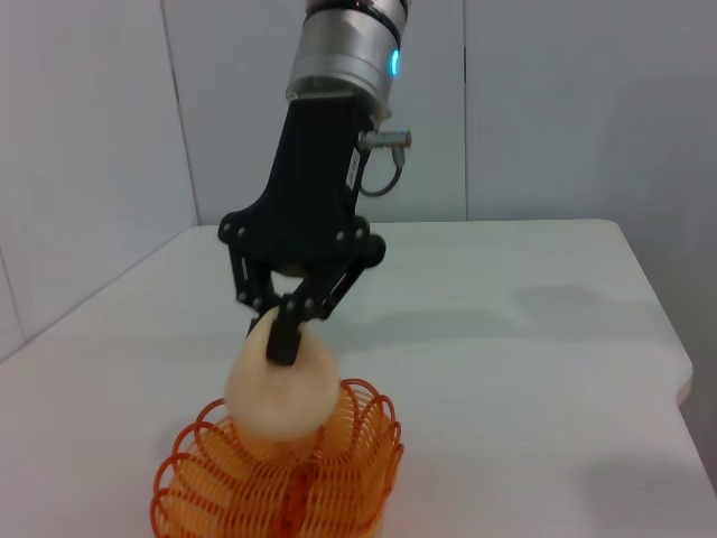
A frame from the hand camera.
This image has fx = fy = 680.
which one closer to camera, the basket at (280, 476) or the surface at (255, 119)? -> The basket at (280, 476)
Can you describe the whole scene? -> A silver and black robotic arm reaches down from the top of the picture, gripping a smooth, cream-coloured object. Below it is an orange basket with a looped rim, resting on a white tabletop. Plain pale grey and white panels surround the table, and soft shadows fall across its surface.
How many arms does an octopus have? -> Eight
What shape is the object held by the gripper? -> Rounded, like an egg or a ball
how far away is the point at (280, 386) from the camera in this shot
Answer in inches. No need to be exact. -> 14 inches
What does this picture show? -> A robot arm with a black gripper holds a pale, rounded object over an orange woven basket on a white table.
